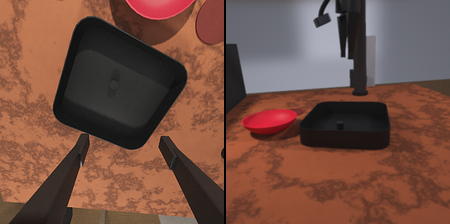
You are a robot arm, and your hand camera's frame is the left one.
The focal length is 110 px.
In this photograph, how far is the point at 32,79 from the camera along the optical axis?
321mm

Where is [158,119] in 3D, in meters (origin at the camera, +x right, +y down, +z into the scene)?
(0.134, 0.022, 0.315)

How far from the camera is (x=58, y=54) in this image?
0.972 ft

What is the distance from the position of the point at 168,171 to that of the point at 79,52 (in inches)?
21.01

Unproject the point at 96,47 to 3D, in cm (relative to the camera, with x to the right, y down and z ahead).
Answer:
(-4.0, -17.1, 28.6)

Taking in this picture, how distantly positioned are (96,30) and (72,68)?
11.6 centimetres

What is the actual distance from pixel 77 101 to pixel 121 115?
14.6 cm

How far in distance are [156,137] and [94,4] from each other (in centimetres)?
42.3

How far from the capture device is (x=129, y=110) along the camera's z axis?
0.35 metres

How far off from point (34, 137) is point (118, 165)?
335mm

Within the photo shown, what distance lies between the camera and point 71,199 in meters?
0.52

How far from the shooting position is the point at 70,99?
338 mm

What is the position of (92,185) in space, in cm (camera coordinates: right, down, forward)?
(-8.8, 32.9, 48.2)

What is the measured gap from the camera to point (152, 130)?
316 mm

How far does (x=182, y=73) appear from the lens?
269 millimetres

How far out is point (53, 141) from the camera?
39.9 centimetres

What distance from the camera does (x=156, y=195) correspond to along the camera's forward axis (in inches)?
19.59
